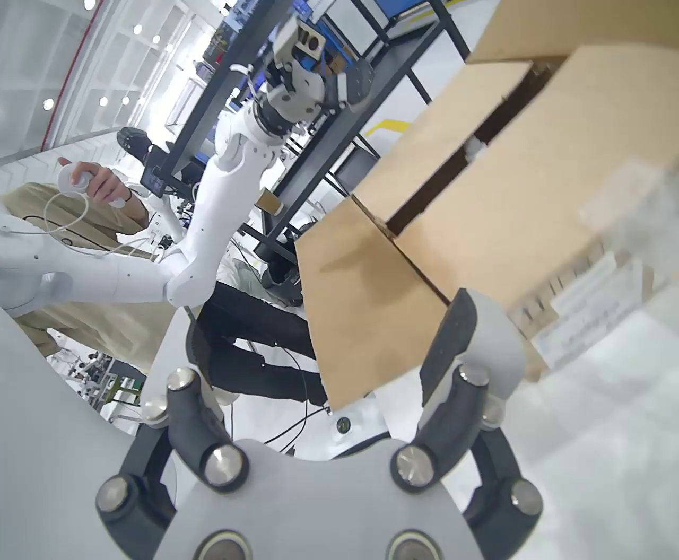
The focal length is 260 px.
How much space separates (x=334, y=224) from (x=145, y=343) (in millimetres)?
702

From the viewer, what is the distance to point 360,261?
288 mm

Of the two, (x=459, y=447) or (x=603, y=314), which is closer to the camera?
(x=459, y=447)

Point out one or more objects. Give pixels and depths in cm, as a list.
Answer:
- box [478, 224]: 20.1 cm

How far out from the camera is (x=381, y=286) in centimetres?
24.8

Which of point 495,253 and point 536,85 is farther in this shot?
point 536,85

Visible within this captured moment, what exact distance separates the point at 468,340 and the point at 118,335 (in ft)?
2.987

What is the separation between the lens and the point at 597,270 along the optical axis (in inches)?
6.11

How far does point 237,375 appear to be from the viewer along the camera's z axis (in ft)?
2.698

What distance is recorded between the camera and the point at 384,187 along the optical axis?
33.5cm

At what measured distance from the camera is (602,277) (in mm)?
161

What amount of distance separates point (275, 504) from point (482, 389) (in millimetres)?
60

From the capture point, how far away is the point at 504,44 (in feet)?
0.854

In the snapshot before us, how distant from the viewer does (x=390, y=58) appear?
0.735 meters

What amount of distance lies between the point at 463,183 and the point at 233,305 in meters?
0.828

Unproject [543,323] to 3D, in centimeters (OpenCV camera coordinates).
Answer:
(16.6, 2.9, 19.0)

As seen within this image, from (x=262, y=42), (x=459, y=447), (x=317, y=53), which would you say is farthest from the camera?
(x=262, y=42)

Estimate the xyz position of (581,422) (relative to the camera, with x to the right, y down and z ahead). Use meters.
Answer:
(0.230, 0.123, 0.216)
